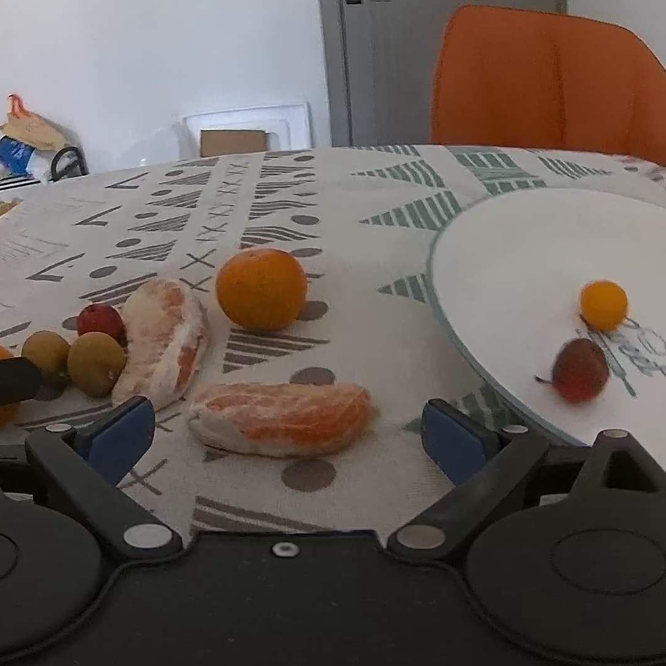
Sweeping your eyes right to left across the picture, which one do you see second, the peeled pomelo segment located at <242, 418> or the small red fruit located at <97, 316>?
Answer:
the small red fruit
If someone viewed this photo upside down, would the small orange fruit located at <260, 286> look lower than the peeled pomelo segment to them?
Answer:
yes
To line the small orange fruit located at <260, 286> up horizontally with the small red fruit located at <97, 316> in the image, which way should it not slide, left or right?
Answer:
right
